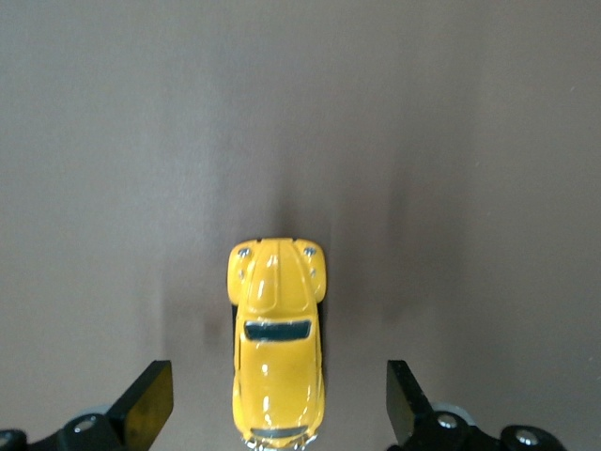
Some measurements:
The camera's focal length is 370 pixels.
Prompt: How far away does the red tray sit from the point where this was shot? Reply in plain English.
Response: I can't spot any red tray.

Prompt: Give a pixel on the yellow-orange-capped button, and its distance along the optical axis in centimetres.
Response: There isn't a yellow-orange-capped button in this view.

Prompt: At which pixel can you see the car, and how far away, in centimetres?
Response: column 278, row 338, 16.2 centimeters

